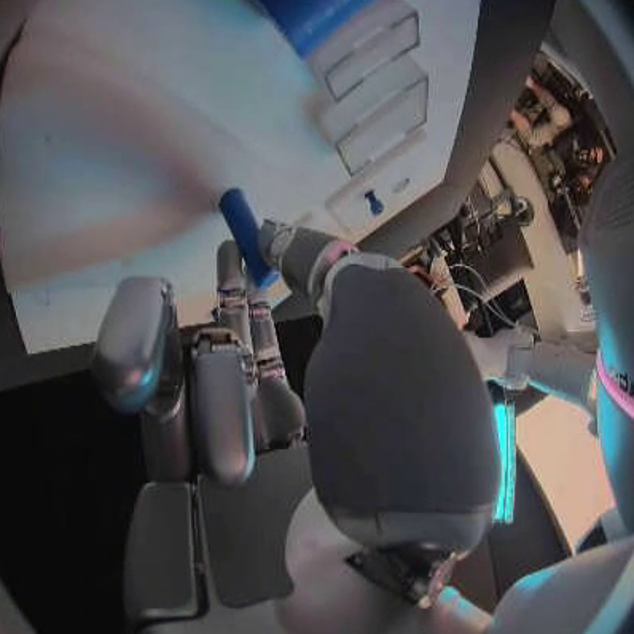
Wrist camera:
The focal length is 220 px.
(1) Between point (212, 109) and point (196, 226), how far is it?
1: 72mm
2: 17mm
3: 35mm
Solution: 1
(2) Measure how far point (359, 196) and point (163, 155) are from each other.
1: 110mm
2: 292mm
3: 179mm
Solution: 3
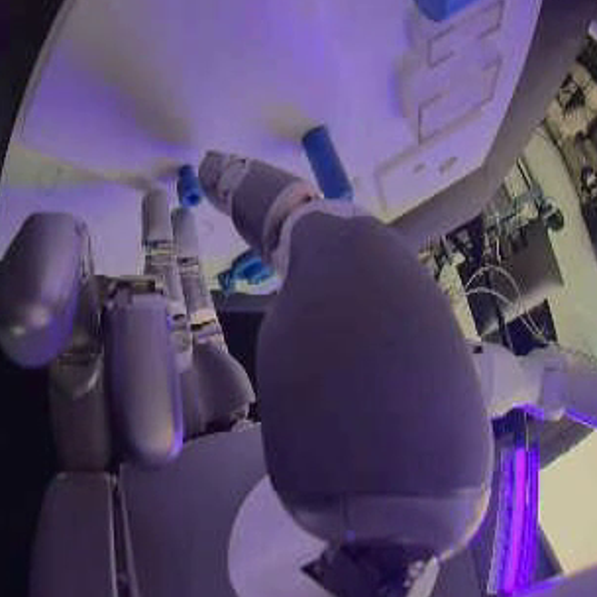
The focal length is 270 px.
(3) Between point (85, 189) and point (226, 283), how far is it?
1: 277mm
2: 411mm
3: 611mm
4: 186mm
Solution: 4
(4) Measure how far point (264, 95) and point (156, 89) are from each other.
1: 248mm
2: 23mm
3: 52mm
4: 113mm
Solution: 3
